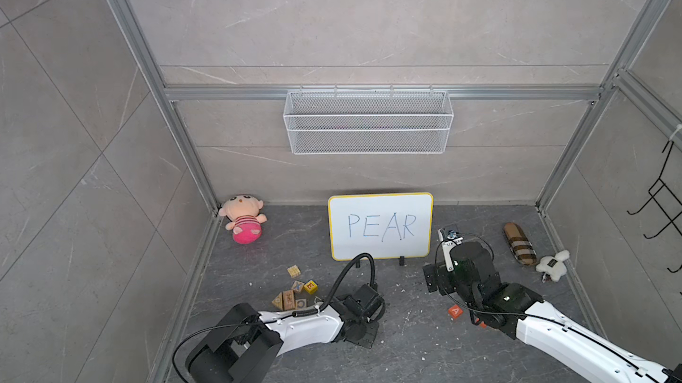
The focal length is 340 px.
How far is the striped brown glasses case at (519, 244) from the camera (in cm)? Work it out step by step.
Actual size: about 16.7 cm
Endpoints: (506, 222), (532, 266)
Size in pixels = sqrt((532 - 506)^2 + (266 - 222)^2) = 51 px
Distance from the camera = focal length * actual size / size in pixels = 340 * 16.7 / 51 = 111.3 cm
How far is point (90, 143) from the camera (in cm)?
71.4
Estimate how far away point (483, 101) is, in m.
0.983
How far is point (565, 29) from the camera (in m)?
0.835
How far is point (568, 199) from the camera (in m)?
1.169
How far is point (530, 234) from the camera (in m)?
1.156
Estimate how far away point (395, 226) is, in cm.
101.7
